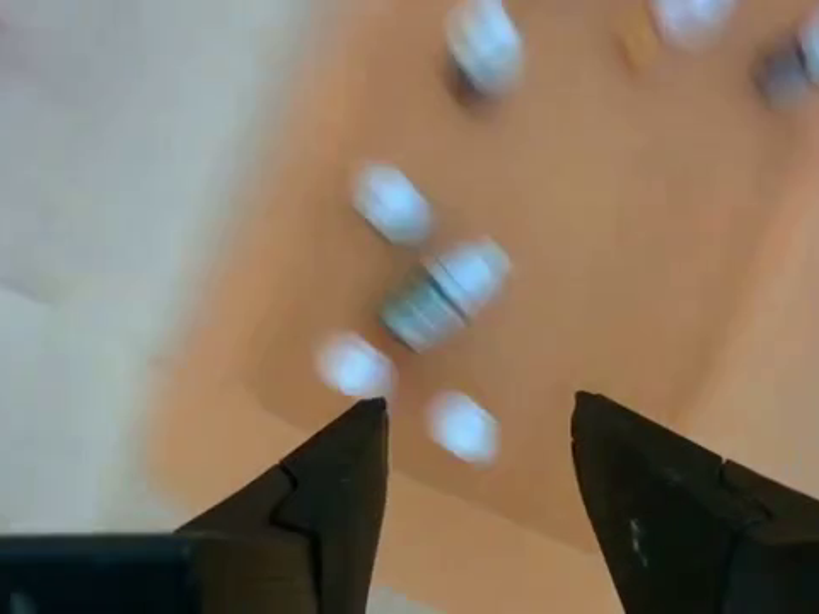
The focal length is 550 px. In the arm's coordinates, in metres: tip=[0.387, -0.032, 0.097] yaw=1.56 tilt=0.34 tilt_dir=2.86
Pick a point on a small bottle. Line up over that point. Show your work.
Small bottle: pixel (451, 289)
Going straight down, the gripper lands at: (427, 357)
Gap right in the image ≈ 0.007 m
Gap up in the image ≈ 0.025 m
Image right, in the arm's axes = (cos(yaw), sin(yaw)) = (cos(1.56), sin(1.56)) = (0.011, 1.000)
Image up, in the arm's axes = (-sin(yaw), cos(yaw)) = (-1.000, 0.011)
Move = gap right × image right + gap up × image up = 0.007 × (0.011, 1.000) + 0.025 × (-1.000, 0.011) = (-0.025, 0.007) m
Target = tip + move = (0.387, -0.032) + (-0.025, 0.007) = (0.362, -0.025) m
Length of the move = √((-0.025)² + 0.007²) = 0.026 m
Lined up before moving (within 0.02 m)? 0.026 ≥ 0.02, so no
